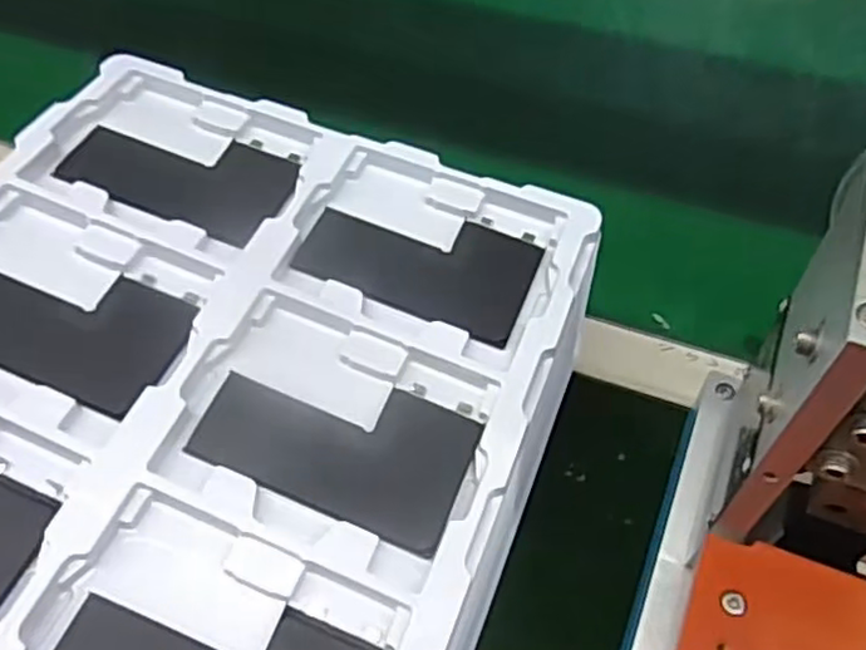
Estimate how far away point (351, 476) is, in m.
0.33
